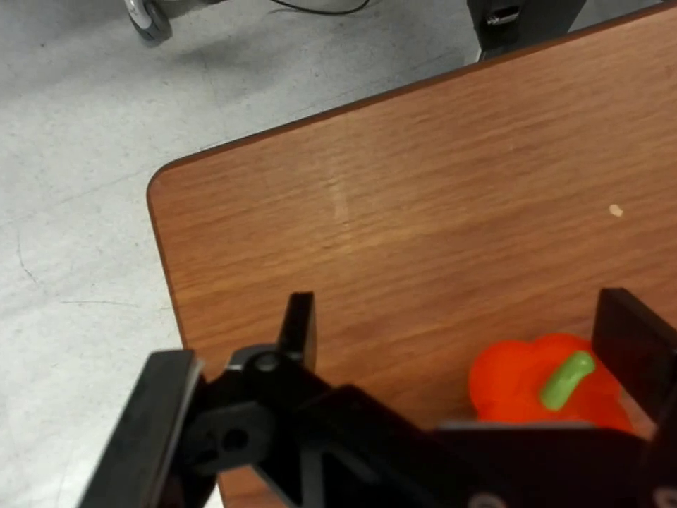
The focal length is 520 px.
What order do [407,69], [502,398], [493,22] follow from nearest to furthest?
1. [502,398]
2. [493,22]
3. [407,69]

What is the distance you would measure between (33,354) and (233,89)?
0.633 m

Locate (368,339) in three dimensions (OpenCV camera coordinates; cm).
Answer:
(1.3, 3.6, 21.6)

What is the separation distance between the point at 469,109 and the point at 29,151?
105.9 centimetres

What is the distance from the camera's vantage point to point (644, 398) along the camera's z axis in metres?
0.132

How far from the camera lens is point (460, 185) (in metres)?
0.212

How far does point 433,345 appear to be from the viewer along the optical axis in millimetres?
212

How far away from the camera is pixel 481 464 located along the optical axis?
0.253 feet

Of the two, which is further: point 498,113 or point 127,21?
point 127,21

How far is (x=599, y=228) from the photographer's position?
0.203 meters

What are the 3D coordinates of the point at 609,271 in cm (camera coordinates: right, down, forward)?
(10.9, 0.7, 20.2)

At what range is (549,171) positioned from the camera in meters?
0.207

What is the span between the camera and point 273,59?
3.202 feet

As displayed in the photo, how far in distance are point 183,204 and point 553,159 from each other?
15.8 centimetres

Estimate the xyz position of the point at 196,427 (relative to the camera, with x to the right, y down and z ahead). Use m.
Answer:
(-0.028, 0.034, 0.102)

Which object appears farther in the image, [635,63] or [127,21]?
[127,21]

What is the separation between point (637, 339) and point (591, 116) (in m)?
0.108

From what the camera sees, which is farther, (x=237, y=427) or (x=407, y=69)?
(x=407, y=69)

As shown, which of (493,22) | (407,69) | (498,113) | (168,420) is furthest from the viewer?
(407,69)

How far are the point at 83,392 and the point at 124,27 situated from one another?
700 millimetres

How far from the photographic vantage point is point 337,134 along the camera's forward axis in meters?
0.221

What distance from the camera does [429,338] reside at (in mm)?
212

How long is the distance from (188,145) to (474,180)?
0.869 m
